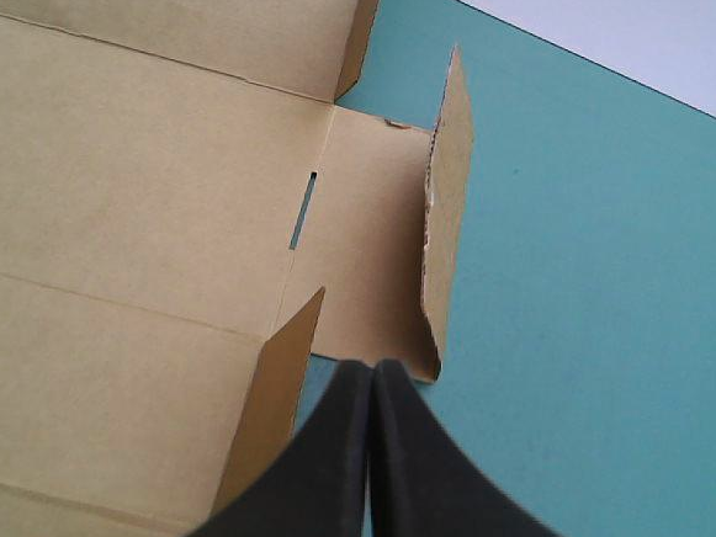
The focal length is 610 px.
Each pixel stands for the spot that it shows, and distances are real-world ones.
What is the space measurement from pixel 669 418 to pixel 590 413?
53 mm

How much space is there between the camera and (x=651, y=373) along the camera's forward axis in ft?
1.289

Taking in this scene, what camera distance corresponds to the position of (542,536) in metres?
0.067

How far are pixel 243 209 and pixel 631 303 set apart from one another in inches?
10.46

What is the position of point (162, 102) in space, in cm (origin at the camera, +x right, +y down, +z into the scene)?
(-13.4, -11.3, 41.5)

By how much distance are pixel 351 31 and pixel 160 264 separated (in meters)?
0.231

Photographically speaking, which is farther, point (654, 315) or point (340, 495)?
point (654, 315)

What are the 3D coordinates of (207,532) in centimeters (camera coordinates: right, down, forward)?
(-1.6, 2.8, 6.6)

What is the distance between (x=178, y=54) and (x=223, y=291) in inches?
7.20

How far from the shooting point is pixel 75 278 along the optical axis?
0.357 metres

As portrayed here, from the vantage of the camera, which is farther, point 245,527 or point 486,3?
point 486,3

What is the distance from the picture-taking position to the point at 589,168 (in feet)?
1.483

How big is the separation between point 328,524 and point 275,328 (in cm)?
30.0

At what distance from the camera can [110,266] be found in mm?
363

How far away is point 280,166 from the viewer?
16.14 inches

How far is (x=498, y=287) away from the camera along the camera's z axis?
0.398 m

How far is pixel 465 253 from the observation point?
40.5cm

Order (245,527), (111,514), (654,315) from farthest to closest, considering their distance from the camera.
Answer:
(654,315)
(111,514)
(245,527)

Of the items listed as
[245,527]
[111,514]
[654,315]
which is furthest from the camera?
[654,315]

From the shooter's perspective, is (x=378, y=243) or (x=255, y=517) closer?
(x=255, y=517)

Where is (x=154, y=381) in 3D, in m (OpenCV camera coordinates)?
(-0.112, 0.062, 0.341)

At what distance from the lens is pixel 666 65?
1.688 ft

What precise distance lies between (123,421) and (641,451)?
11.74 inches
